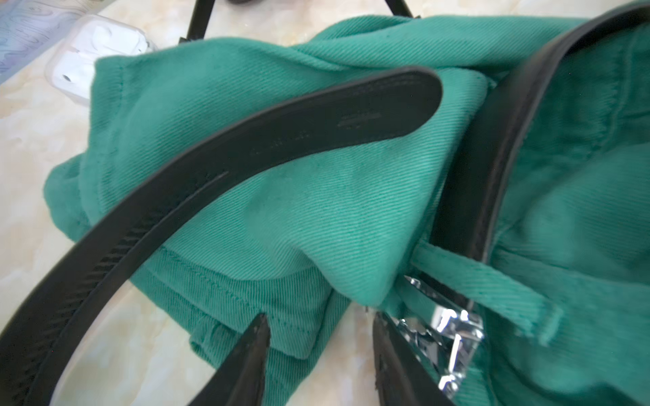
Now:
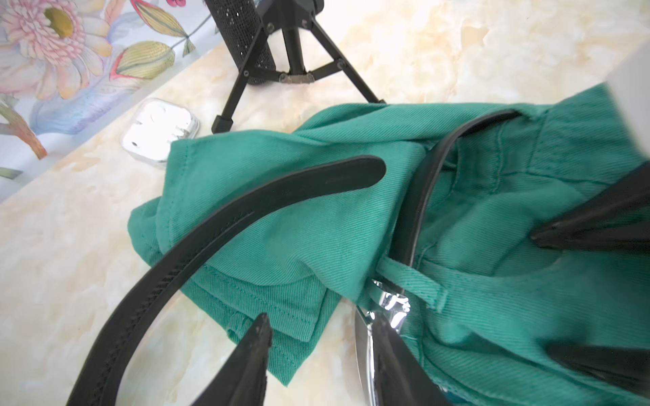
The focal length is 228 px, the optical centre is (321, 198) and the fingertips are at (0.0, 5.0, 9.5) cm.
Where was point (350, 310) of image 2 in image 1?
[365, 313]
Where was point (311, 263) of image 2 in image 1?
[315, 252]
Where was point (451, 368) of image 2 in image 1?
out of view
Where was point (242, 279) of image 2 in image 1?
[213, 270]
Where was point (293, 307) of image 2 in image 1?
[286, 310]
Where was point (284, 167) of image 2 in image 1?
[273, 104]
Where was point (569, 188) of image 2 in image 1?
out of view
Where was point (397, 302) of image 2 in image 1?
[464, 323]
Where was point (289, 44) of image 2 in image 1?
out of view
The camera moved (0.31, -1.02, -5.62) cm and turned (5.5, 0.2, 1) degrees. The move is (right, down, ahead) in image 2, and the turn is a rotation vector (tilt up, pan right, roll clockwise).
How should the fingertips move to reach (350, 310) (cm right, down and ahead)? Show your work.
Match in image 1: (365, 313)
Lens distortion: small
Without the rotation = (365, 313) rotated by (-5.5, -0.2, -1) degrees = (369, 341)
Shift in y = 341 - 310 = 31 px
Pixels from centre = 341 - 198 = 143 px
Depth = (focal length * move down - pixels from centre * move ahead) / shift = (228 * (-1.02) - 143 * (-5.62)) / 31 = (-232.56 - (-803.66)) / 31 = 571.1 / 31 = 18.4 cm
Right of the camera ~ 2.3 cm
Down from the camera ~ 8.5 cm
From the fingertips = (right, down, depth) - fingertips = (2.3, 8.5, 18.4) - (0.0, 5.0, 9.5) = (2.3, 3.5, 8.9) cm
Would closing now pinch that exact spot? no
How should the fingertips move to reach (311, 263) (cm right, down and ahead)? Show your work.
Match in image 1: (315, 252)
Lens distortion: small, but non-square pixels can throw off triangulation
Depth by eye ~ 14.9 cm
Right of the camera ~ -0.6 cm
Down from the camera ~ 4.0 cm
From the fingertips = (right, down, depth) - fingertips = (-0.6, 4.0, 14.9) - (0.0, 5.0, 9.5) = (-0.6, -1.0, 5.4) cm
Would closing now pinch that exact spot? no
